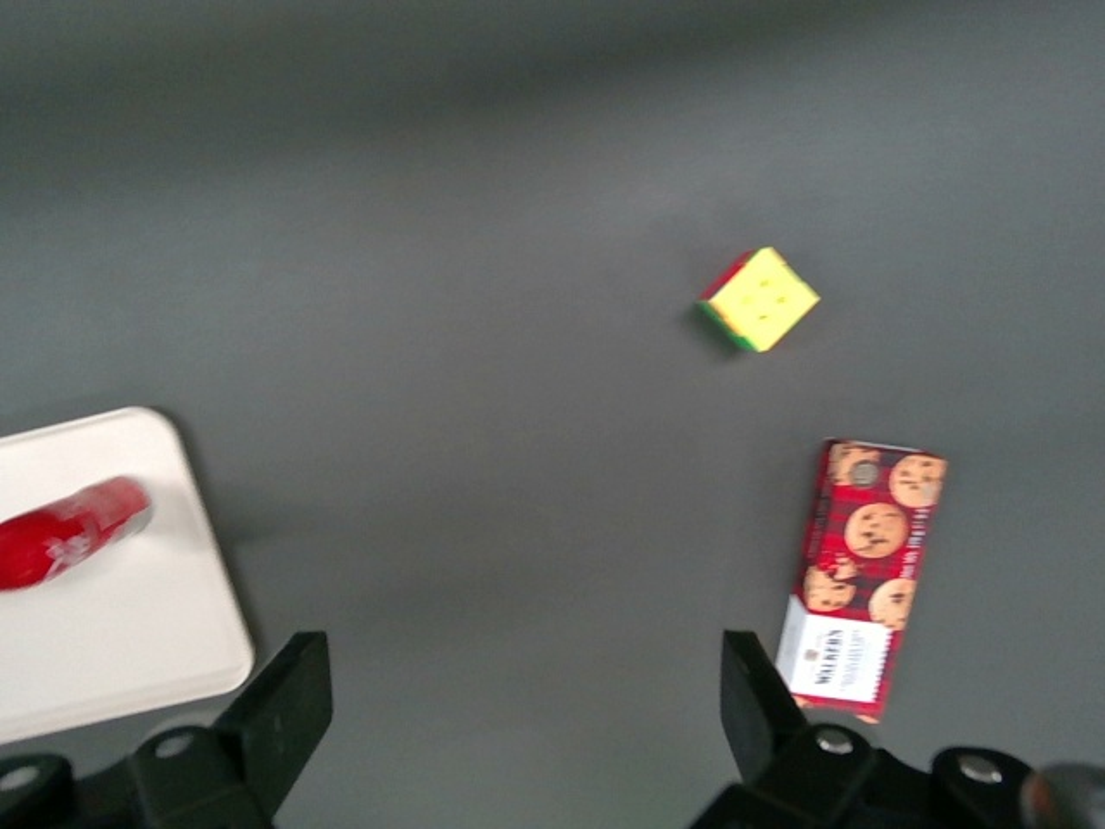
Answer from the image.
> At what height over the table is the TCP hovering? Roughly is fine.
41cm.
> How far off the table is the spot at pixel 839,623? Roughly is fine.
4cm.
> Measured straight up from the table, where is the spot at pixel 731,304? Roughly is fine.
6cm.
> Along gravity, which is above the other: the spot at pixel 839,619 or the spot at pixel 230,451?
The spot at pixel 839,619.
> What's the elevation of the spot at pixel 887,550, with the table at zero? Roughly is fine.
4cm.
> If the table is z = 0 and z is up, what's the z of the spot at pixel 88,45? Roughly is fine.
0cm.
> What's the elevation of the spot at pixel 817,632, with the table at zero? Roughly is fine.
4cm.
